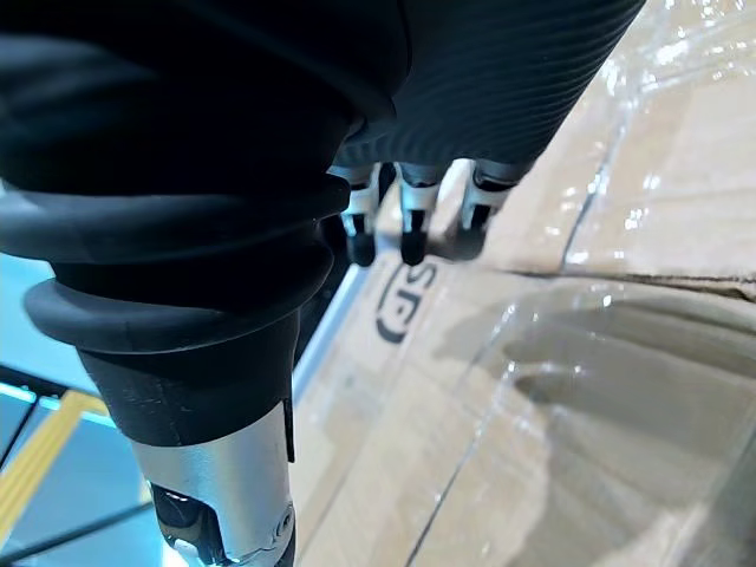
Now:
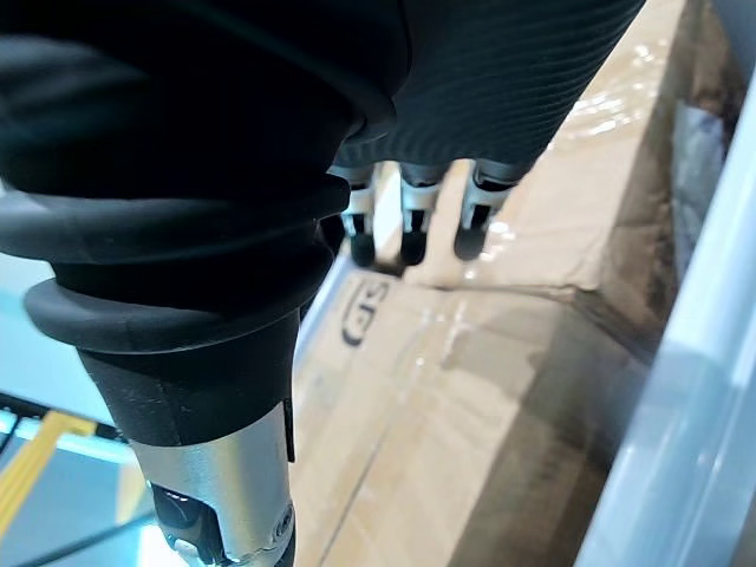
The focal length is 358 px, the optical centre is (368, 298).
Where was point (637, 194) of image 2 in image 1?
out of view
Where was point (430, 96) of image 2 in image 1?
on the gripper
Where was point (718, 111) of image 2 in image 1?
out of view
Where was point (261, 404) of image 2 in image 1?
on the gripper
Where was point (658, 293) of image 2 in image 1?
out of view
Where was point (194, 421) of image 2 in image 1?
on the gripper
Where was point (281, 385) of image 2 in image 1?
on the gripper
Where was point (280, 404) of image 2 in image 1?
on the gripper
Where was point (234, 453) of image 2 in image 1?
on the gripper
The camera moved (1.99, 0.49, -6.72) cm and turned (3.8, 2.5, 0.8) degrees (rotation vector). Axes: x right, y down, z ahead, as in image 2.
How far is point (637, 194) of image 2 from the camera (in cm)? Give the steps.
In image 1: out of view, so can't triangulate
Depth by eye ≈ 20.8 cm
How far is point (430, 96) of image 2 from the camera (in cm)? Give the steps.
In image 1: it moves with the camera, so can't triangulate
Depth by eye ≈ 7.6 cm
